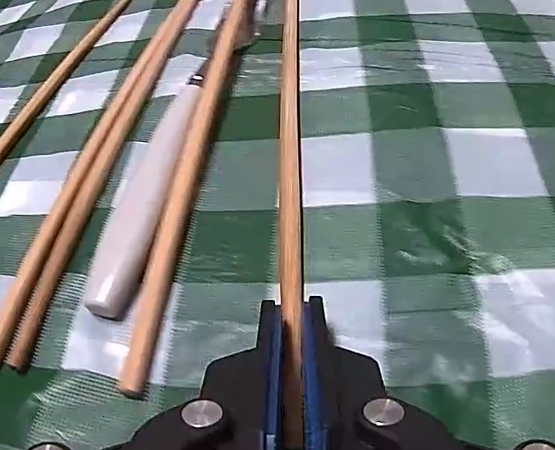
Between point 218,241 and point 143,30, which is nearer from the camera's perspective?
point 218,241

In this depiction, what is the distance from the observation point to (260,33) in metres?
0.229

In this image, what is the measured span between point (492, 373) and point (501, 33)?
16.4 centimetres

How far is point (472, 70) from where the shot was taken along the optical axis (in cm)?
19.1

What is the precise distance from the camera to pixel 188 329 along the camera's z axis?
137 millimetres

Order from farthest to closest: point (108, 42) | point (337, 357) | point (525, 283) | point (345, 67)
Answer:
point (108, 42) > point (345, 67) > point (525, 283) > point (337, 357)

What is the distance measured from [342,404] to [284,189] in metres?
0.086

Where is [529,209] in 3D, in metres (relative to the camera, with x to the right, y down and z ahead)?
(0.079, -0.004, 0.145)

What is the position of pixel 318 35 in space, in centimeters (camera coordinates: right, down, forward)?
(1.9, -8.8, 22.1)

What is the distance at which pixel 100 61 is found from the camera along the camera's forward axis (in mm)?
237

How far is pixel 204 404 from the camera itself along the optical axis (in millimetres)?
83

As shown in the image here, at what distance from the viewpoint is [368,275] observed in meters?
0.140

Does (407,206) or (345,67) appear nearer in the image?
(407,206)

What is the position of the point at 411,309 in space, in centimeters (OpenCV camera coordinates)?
(3.6, 2.3, 13.1)

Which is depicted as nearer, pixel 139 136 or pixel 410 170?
pixel 410 170

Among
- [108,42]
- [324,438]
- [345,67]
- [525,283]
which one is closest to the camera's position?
[324,438]

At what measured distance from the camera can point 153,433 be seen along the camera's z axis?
0.076 m

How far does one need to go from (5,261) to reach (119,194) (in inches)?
1.94

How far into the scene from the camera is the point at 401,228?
0.485 ft

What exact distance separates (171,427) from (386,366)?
2.50 inches

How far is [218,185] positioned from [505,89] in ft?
0.386

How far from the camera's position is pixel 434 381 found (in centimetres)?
11.7

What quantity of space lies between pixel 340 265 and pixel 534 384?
64 mm
